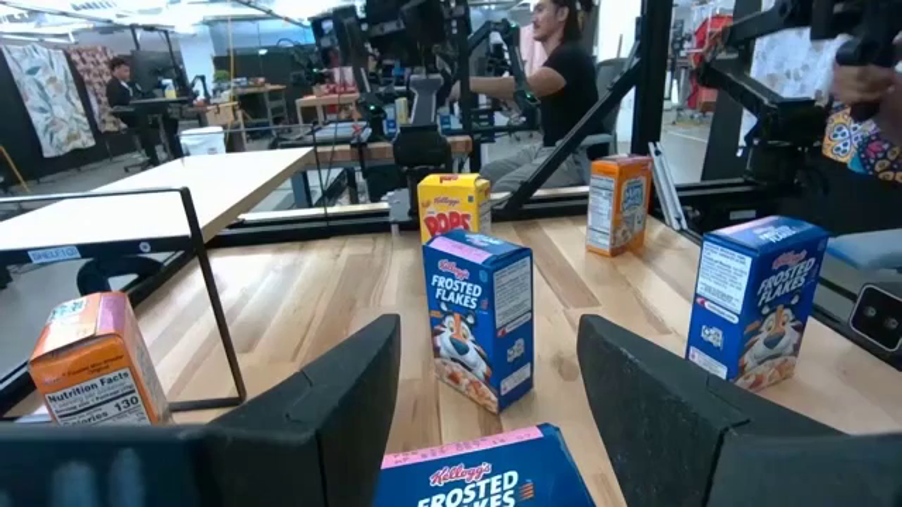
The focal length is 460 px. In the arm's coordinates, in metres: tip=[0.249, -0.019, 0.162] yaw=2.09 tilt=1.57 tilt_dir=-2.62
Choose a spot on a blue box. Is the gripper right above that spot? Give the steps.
Blue box: pixel (486, 472)
Where the gripper would land: below the image
Error right in the image ≈ -0.005 m
Error up in the image ≈ 0.010 m
Image right, in the arm's axes = (cos(yaw), sin(yaw)) = (cos(2.09), sin(2.09)) = (-0.496, 0.868)
Image up, in the arm's axes = (-sin(yaw), cos(yaw)) = (-0.868, -0.496)
Move = error right * image right + error up * image up = -0.005 * (-0.496, 0.868) + 0.010 * (-0.868, -0.496) = (-0.006, -0.009) m
Target = tip + move = (0.249, -0.019) + (-0.006, -0.009) = (0.243, -0.028) m
Length of the move = sqrt((-0.006)^2 + (-0.009)^2) = 0.011 m
Lined up (within 0.02 m)? 0.011 < 0.02, so yes
